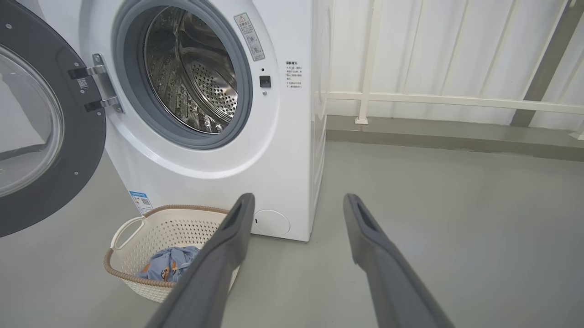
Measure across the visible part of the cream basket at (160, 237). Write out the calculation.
True size ≈ 22.7 cm
Edges: (126, 284), (185, 205)
Size in pixels = √((185 − 126)² + (284 − 205)²) = 99 px
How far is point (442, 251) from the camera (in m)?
0.609
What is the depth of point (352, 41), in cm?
110.6
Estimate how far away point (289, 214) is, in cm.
59.0
